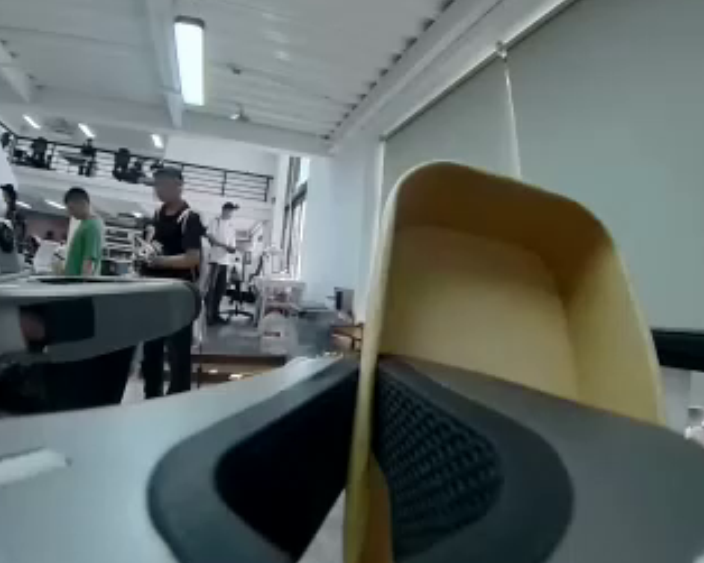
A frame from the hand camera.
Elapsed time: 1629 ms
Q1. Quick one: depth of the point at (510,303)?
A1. ~0.16 meters.

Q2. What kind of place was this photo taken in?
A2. A large indoor workspace or lab

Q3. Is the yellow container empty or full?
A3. Empty

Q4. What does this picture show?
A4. A gripper with dark padded fingers holds a yellow container by its edge in a bright indoor workspace, with several people in the background.

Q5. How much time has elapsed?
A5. 1629 ms

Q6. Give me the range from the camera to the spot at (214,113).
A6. ~3.59 meters.

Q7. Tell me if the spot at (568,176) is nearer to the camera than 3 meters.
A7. Yes.

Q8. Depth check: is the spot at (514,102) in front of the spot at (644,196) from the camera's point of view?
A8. No.

